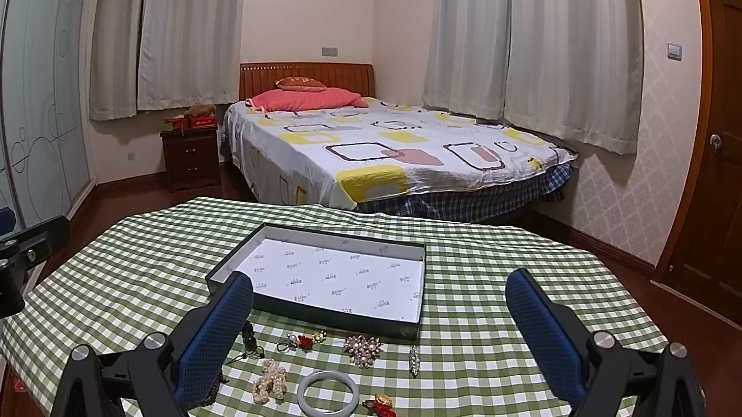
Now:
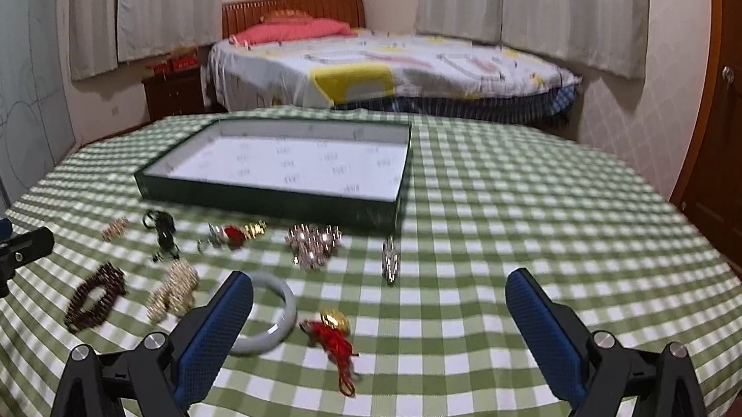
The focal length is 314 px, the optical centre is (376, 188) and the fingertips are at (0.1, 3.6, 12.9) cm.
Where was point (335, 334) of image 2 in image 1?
[385, 408]
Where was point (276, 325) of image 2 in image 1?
[347, 403]
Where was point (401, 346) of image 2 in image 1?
[423, 413]
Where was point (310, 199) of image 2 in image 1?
[357, 318]
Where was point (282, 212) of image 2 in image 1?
[336, 324]
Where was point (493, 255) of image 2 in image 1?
[480, 355]
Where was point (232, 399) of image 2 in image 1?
out of view
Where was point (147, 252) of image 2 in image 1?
[236, 349]
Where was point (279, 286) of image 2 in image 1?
[344, 379]
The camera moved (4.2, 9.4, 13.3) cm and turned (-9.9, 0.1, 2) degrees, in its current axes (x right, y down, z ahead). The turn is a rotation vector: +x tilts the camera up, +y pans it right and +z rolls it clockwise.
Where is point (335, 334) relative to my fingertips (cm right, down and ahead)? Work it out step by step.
Match in image 1: (385, 408)
Lens distortion: too large to triangulate
Depth ~ 17.5 cm
Right of the camera ~ -2.5 cm
Down from the camera ~ 8.9 cm
From the fingertips = (right, down, depth) - fingertips = (-2.5, 8.9, 17.5) - (0.1, 3.6, 12.9) = (-2.6, 5.3, 4.6) cm
Would closing now pinch that exact spot? no
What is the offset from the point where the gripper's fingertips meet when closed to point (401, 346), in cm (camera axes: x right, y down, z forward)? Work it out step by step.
Match in image 1: (423, 413)
Lens distortion: too large to triangulate
Depth ~ 18.0 cm
Right of the camera ~ 1.6 cm
Down from the camera ~ 10.0 cm
From the fingertips = (right, down, depth) - fingertips = (1.6, 10.0, 18.0) - (0.1, 3.6, 12.9) = (1.5, 6.4, 5.1) cm
Would closing now pinch that exact spot? no
